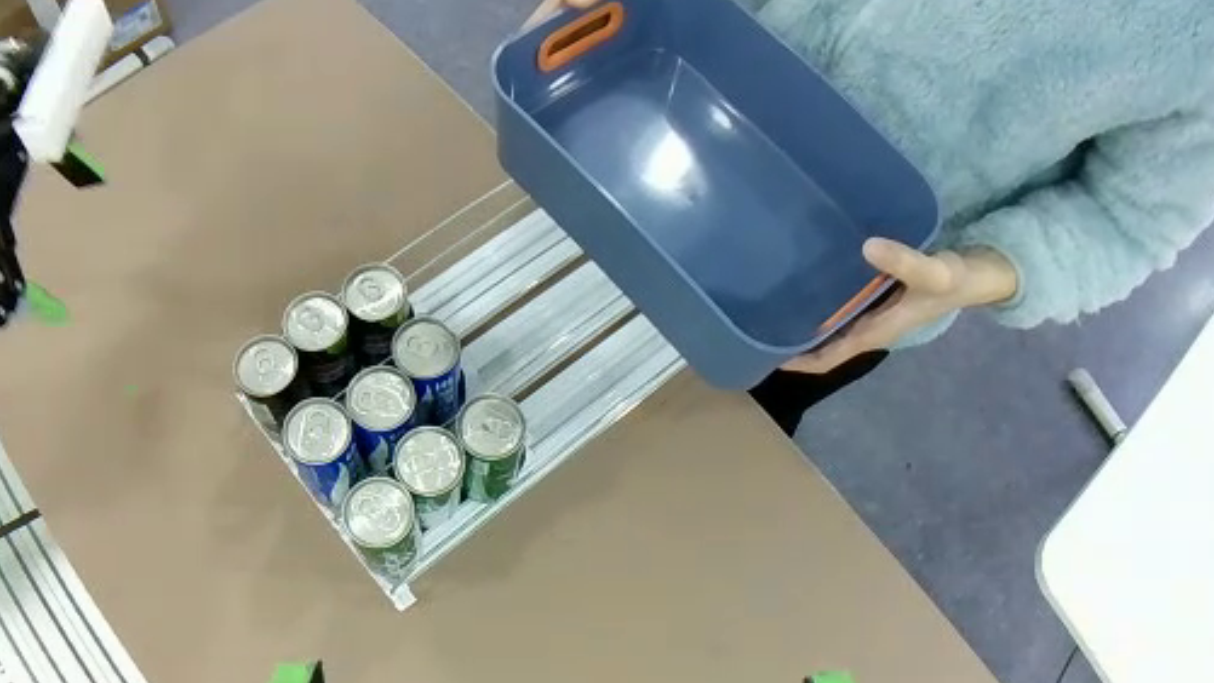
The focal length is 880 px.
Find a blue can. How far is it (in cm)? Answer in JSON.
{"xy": [316, 434], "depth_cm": 61.9}
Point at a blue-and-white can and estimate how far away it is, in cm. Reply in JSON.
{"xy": [381, 398], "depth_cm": 63.1}
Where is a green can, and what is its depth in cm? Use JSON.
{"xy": [493, 429], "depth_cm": 63.5}
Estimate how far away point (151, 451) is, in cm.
74.9
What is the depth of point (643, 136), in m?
0.64
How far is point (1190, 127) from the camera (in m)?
0.45
